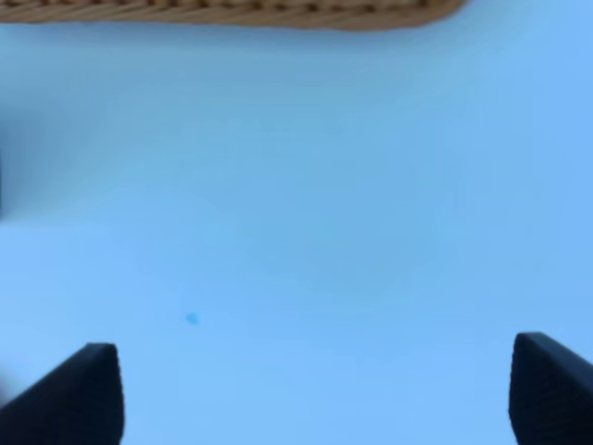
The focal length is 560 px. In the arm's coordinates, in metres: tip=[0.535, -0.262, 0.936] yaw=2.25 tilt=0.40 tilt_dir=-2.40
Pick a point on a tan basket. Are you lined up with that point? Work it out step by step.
Tan basket: pixel (295, 18)
Going straight down, the gripper lands at: (313, 279)
Error right in the image ≈ -0.009 m
Error up in the image ≈ 0.146 m
Image right, in the arm's axes = (cos(yaw), sin(yaw)) = (cos(2.25), sin(2.25)) = (-0.628, 0.778)
Image up, in the arm's axes = (-sin(yaw), cos(yaw)) = (-0.778, -0.628)
Move = error right × image right + error up × image up = -0.009 × (-0.628, 0.778) + 0.146 × (-0.778, -0.628) = (-0.108, -0.099) m
Goal = tip + move = (0.535, -0.262) + (-0.108, -0.099) = (0.427, -0.361) m
Length of the move = √((-0.108)² + (-0.099)²) = 0.147 m
Lined up (within 0.02 m)? 0.147 ≥ 0.02, so no
